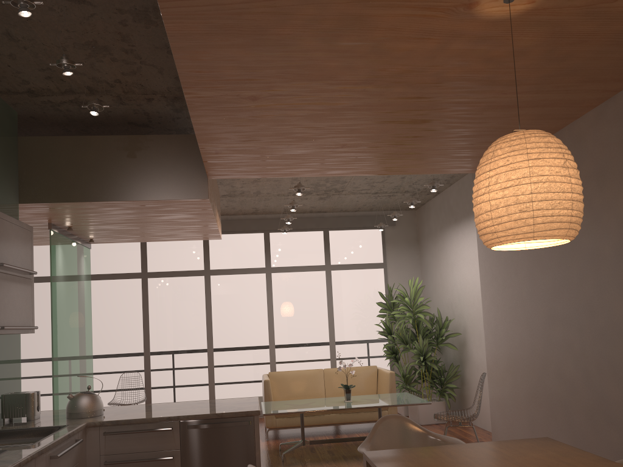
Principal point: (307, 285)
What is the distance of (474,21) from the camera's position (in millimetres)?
2384

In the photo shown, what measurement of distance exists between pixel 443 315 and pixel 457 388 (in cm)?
115

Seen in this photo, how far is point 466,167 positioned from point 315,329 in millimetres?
4884

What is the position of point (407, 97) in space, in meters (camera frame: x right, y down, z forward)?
(0.59, -1.11, 3.16)

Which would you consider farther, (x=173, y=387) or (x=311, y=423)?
(x=173, y=387)

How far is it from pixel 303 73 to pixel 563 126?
6.84 feet

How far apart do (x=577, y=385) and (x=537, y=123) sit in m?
1.86

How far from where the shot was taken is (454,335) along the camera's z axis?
751cm

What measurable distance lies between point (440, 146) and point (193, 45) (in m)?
2.25

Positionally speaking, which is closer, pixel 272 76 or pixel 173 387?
pixel 272 76

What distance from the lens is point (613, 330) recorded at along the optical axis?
340cm

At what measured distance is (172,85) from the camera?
4168 mm

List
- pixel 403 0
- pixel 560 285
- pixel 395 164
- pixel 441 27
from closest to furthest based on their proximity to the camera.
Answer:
pixel 403 0, pixel 441 27, pixel 560 285, pixel 395 164

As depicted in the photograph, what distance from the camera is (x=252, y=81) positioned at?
9.36 ft

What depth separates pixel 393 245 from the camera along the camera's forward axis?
30.6 feet

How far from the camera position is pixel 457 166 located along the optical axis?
4678mm

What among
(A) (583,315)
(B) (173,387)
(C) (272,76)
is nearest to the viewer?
(C) (272,76)

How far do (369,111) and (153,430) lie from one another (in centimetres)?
257

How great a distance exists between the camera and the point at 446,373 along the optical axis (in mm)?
8345

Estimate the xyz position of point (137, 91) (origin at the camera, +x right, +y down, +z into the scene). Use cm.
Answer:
(-134, -153, 424)

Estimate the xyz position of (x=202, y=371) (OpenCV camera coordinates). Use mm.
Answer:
(-1722, 1408, 8826)

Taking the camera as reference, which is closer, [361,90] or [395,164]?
[361,90]

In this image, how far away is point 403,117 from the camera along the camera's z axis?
3.46 metres
